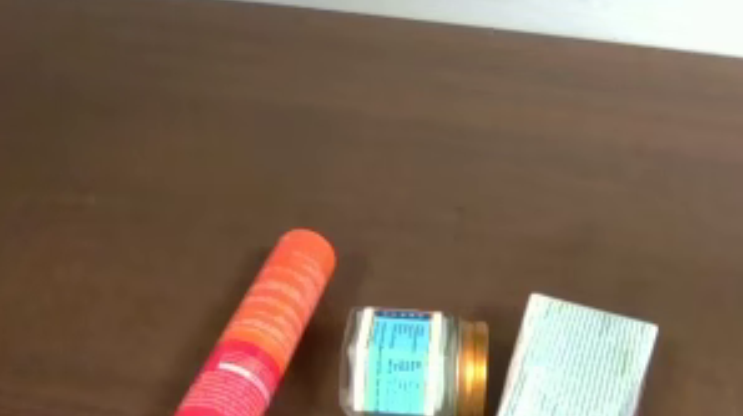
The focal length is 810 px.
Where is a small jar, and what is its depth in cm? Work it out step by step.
Pixel: (410, 349)
Edges: (341, 362), (486, 371)
Size in the image = sqrt((486 - 341)**2 + (371 - 362)**2) = 145 px
Real size ~ 5.1 cm
Distance = focal length * real size / size in the image = 810 * 5.1 / 145 = 28.5 cm
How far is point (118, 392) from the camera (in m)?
0.313
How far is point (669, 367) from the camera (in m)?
0.340
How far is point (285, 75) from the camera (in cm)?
52.0
